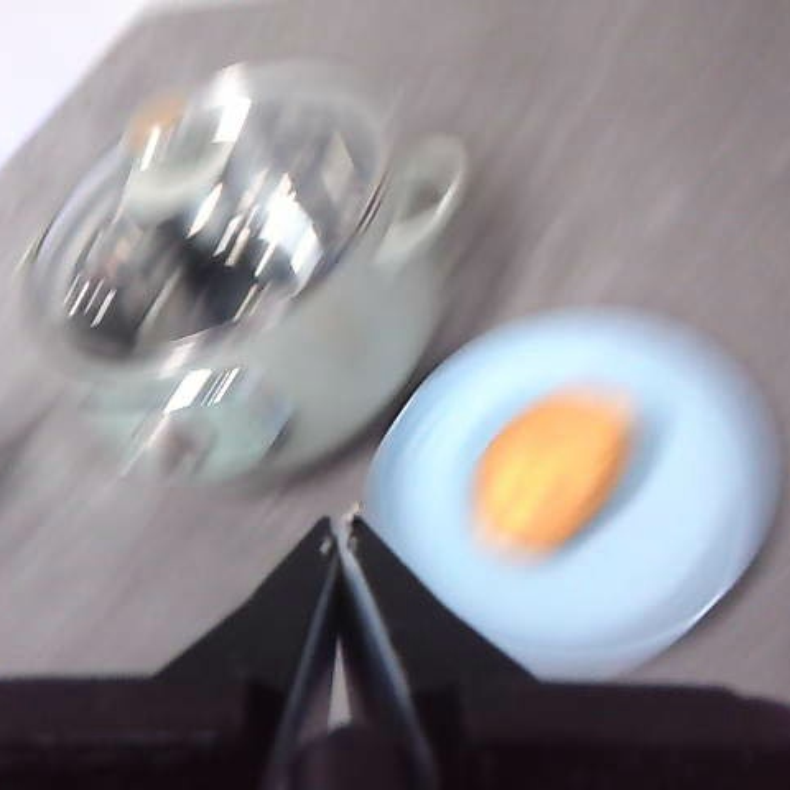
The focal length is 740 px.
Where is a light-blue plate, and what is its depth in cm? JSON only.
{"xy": [596, 608], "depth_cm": 36.7}
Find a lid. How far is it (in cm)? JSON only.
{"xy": [183, 196], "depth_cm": 43.1}
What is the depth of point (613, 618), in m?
0.362
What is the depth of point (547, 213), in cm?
54.4
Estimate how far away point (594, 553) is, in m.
0.383
